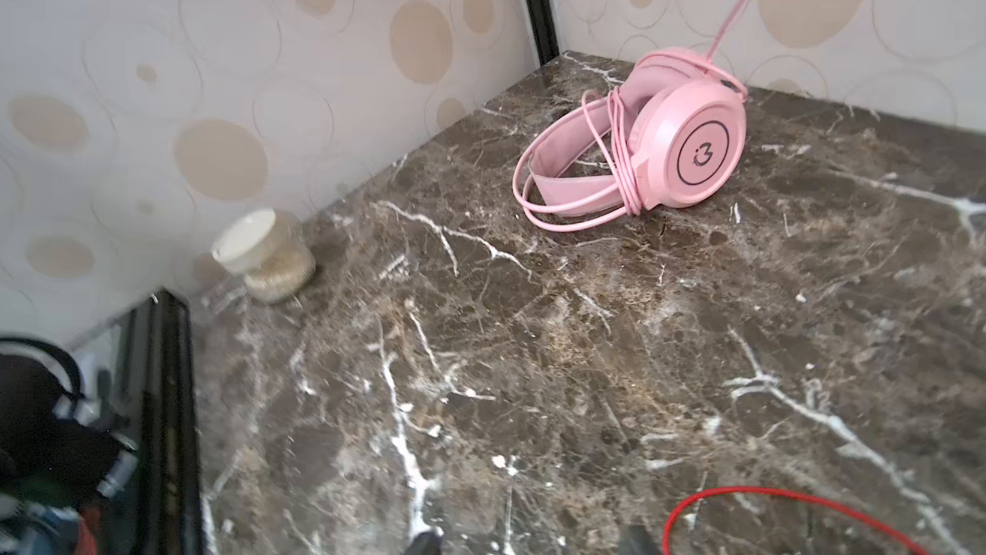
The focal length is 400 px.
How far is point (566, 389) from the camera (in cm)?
31.3
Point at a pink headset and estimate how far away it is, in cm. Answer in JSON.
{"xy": [678, 111], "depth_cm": 33.0}
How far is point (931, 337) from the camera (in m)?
0.263
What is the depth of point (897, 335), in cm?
27.0
